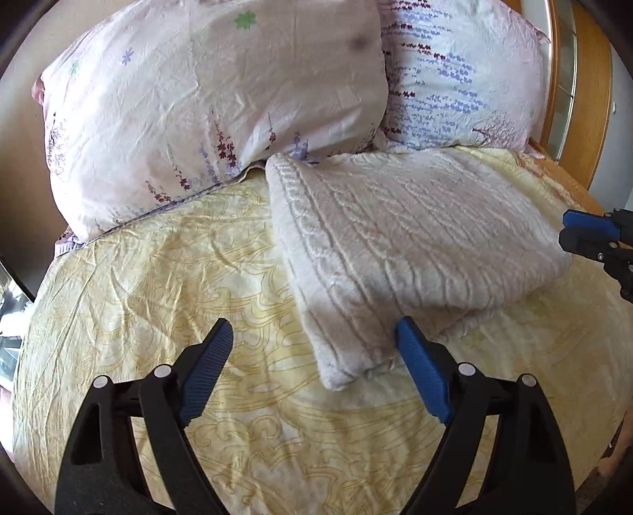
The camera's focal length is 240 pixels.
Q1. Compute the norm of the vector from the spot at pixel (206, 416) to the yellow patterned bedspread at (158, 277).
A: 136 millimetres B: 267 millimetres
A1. A

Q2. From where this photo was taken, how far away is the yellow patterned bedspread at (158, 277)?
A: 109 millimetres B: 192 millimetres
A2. B

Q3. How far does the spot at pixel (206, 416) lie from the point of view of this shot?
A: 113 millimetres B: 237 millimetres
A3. A

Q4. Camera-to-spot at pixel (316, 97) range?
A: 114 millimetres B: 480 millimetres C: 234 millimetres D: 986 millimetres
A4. C

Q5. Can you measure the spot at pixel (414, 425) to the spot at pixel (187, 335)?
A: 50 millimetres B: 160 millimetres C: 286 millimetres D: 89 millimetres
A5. B

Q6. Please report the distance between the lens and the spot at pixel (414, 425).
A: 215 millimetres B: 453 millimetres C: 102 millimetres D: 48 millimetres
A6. C

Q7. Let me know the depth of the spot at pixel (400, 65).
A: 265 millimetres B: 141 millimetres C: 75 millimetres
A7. A

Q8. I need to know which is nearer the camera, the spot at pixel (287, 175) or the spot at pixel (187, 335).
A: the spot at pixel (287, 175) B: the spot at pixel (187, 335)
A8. B

